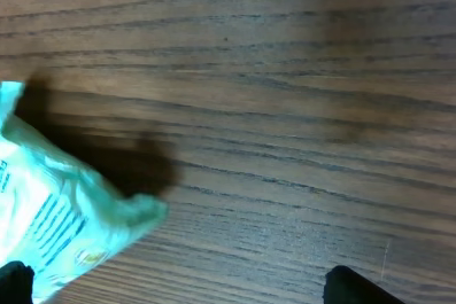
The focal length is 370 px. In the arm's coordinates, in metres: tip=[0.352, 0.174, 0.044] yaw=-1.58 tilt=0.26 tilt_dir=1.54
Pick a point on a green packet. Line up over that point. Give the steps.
Green packet: pixel (33, 210)
Going straight down, the gripper lands at: (223, 187)
Offset right in the image ≈ -0.061 m
Offset up in the image ≈ -0.002 m
Image right, in the arm's axes = (cos(yaw), sin(yaw)) = (cos(-1.58), sin(-1.58)) = (-0.009, -1.000)
Image up, in the arm's axes = (-sin(yaw), cos(yaw)) = (1.000, -0.009)
Move = offset right × image right + offset up × image up = -0.061 × (-0.009, -1.000) + (-0.002) × (1.000, -0.009) = (-0.001, 0.061) m
New position = tip + move = (0.352, 0.174) + (-0.001, 0.061) = (0.351, 0.235) m
Distance to move = √((-0.001)² + 0.061²) = 0.061 m
Lined up to begin with (within 0.02 m)? 0.061 ≥ 0.02, so no
